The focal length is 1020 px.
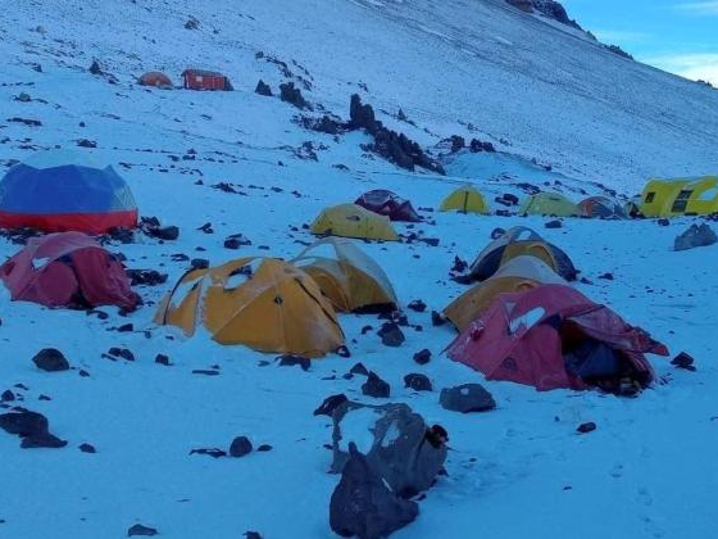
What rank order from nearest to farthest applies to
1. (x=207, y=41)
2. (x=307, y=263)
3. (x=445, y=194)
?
(x=307, y=263)
(x=445, y=194)
(x=207, y=41)

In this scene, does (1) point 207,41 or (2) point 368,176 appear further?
(1) point 207,41

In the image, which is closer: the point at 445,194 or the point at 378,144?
the point at 445,194

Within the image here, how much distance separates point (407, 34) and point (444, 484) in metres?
60.6

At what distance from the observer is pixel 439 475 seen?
598cm

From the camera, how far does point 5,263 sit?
10386 millimetres

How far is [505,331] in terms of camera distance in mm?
8686

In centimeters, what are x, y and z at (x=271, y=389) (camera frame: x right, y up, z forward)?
(-68, -93, 786)

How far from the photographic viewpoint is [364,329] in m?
10.1

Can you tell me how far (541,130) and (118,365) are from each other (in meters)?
42.1

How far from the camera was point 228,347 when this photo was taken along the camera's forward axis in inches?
348

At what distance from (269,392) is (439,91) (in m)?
44.7

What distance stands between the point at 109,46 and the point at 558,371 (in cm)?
3320

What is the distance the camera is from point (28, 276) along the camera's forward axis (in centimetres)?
984

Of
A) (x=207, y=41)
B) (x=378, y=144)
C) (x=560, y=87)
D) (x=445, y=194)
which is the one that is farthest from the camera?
(x=560, y=87)

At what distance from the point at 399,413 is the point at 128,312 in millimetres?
4770

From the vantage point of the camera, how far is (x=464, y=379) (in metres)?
8.53

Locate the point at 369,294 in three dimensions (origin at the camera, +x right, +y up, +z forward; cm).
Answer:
(12, -27, 1090)

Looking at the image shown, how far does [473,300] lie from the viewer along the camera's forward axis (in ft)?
33.7

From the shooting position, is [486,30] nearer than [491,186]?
No

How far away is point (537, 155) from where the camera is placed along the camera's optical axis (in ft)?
134

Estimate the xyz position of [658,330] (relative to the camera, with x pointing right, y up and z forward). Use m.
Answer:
(3.11, -0.63, 10.71)

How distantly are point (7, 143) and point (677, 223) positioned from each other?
41.4 feet
